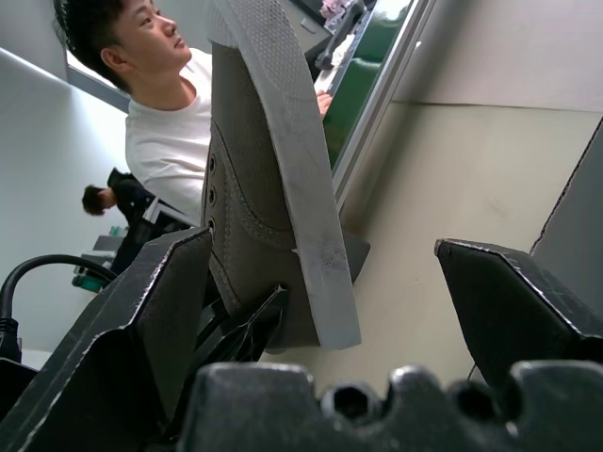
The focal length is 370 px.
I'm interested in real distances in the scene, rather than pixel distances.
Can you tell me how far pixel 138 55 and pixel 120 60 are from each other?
42mm

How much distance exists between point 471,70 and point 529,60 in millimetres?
61

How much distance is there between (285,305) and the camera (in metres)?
0.165

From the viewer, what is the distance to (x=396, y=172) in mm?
394

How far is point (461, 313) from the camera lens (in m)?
0.094

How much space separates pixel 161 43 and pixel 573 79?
76.0 centimetres

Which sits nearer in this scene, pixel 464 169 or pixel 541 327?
pixel 541 327

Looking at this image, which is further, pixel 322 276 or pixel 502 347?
pixel 322 276

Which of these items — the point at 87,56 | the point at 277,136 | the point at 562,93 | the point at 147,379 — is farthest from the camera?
the point at 87,56

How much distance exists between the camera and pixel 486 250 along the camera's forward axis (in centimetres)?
8.1

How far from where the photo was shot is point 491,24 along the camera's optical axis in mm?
367

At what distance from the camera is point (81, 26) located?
730 mm

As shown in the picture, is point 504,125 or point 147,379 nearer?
point 147,379

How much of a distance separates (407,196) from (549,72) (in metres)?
0.148

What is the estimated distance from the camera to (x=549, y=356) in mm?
63

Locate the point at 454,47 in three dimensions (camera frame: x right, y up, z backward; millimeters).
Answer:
(170, 196, -399)

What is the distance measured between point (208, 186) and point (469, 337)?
128 mm

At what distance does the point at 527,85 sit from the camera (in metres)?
0.299

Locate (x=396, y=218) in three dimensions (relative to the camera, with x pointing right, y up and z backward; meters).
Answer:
(0.096, 0.009, -0.365)

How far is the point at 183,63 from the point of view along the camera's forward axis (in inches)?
32.19

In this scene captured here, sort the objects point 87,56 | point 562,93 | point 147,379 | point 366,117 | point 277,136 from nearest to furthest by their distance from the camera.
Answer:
point 147,379 → point 277,136 → point 562,93 → point 366,117 → point 87,56

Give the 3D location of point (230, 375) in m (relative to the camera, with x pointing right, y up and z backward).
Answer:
(-0.009, -0.019, -0.049)

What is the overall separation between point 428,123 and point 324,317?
0.999ft
